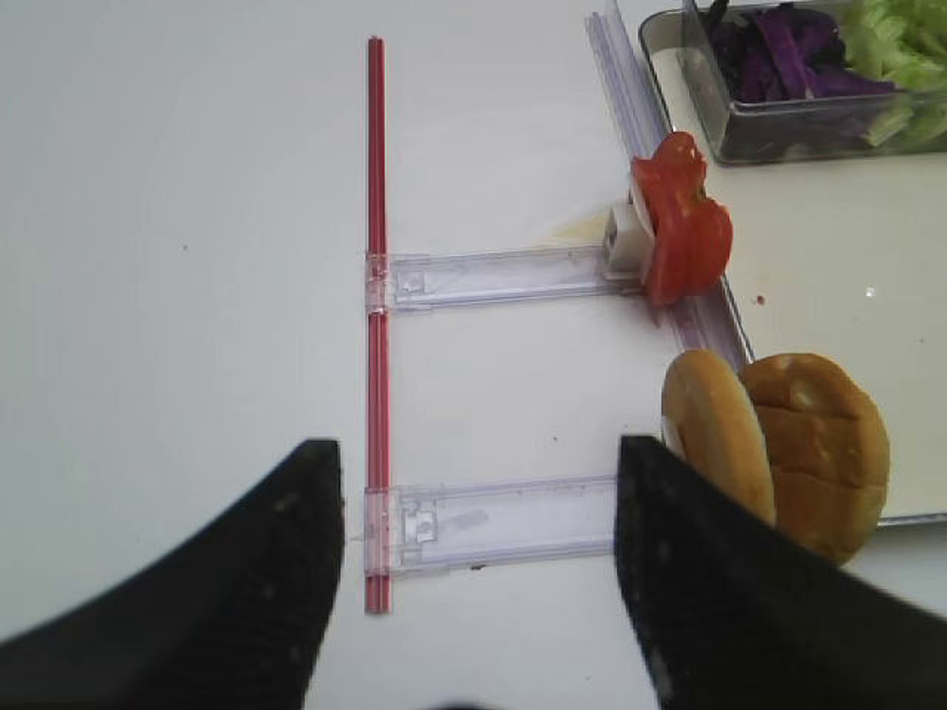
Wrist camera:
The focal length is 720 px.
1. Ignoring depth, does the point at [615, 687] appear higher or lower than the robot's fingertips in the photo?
Lower.
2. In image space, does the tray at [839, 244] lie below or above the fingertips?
Above.
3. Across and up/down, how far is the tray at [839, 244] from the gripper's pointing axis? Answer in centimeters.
Right 21 cm and down 4 cm.
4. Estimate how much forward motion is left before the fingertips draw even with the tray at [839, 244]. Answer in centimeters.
30 cm.
